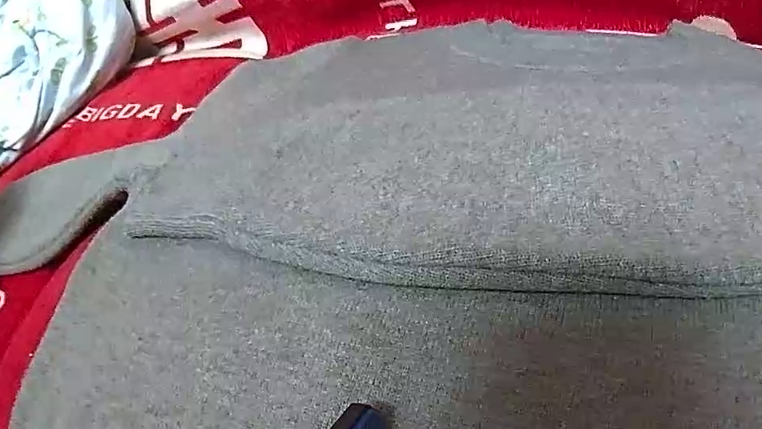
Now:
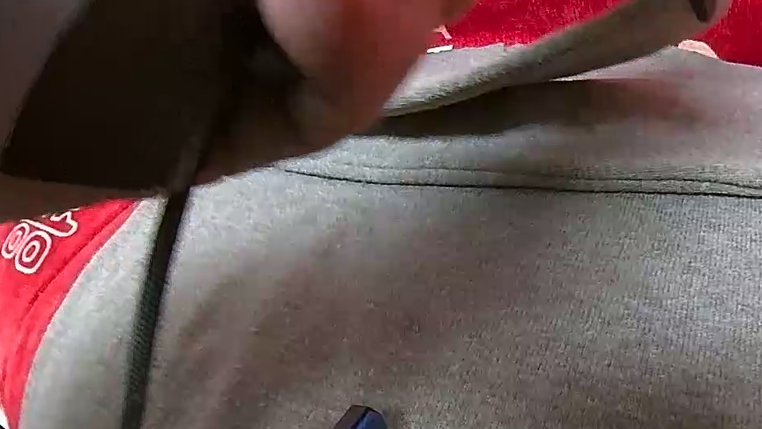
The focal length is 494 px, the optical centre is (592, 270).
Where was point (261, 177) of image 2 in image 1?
[205, 260]
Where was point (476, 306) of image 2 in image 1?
out of view
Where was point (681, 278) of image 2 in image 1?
out of view
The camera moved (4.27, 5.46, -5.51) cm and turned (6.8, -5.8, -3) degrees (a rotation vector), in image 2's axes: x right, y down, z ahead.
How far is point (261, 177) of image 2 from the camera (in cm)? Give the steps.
Same point in image 1: (205, 260)
Lens distortion: too large to triangulate
Depth ≈ 20.9 cm
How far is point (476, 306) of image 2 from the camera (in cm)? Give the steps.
Same point in image 1: out of view, so can't triangulate
Depth ≈ 14.1 cm
